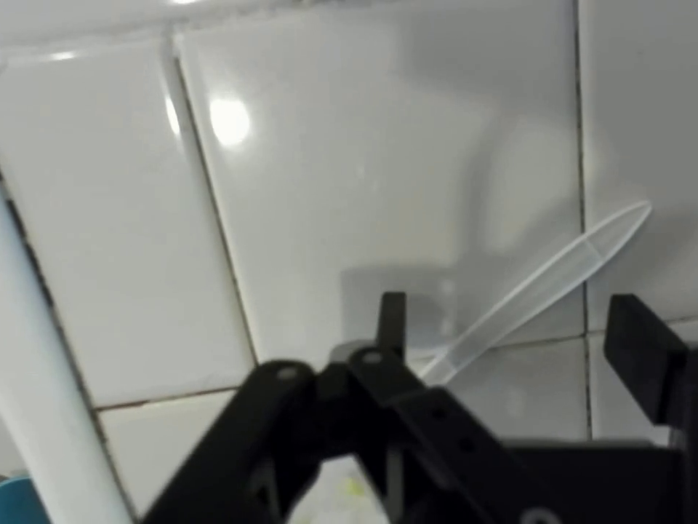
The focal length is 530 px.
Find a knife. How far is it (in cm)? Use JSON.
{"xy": [538, 298], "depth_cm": 17.5}
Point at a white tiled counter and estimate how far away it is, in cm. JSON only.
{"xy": [352, 183], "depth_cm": 15.9}
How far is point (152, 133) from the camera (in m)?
0.150
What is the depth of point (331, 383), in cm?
12.0
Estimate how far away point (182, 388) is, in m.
0.177
